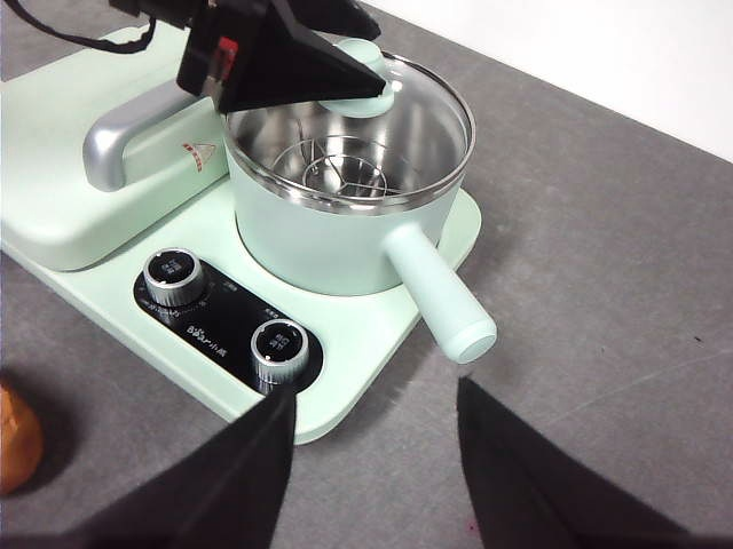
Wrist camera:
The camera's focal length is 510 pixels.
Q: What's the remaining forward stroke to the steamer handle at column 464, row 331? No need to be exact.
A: about 13 cm
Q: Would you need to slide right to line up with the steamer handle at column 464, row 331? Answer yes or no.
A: yes
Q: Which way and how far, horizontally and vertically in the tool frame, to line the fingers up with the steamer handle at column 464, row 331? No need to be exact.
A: 5 cm to the right and 5 cm down
